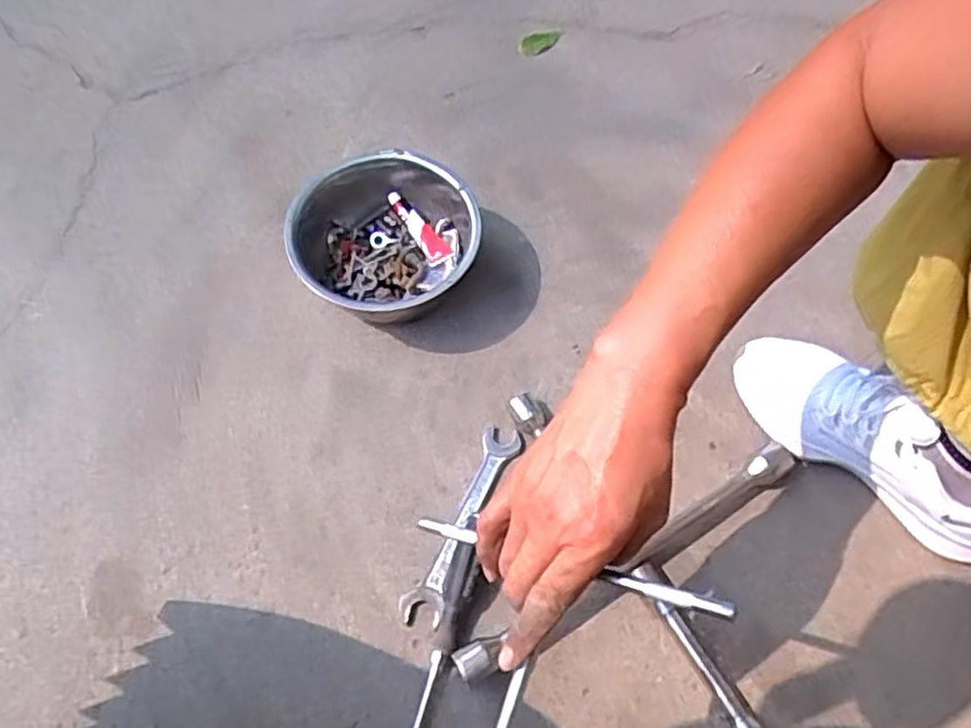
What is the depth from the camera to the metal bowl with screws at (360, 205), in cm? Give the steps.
Edge pixels: (283, 237), (482, 237)
Physical size across the view: about 19.7 cm
Size in the image = 482 - 283 = 199 px
Focal length: about 690 px
Distance from the camera = focal length * physical size / size in the image = 690 * 19.7 / 199 = 68.3 cm
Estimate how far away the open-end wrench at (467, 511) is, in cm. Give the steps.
Edge pixels: (502, 430), (404, 625)
Physical size across the view: about 19.1 cm
Size in the image = sqrt((502 - 404)^2 + (625 - 430)^2) = 218 px
Distance from the camera = focal length * physical size / size in the image = 690 * 19.1 / 218 = 60.5 cm
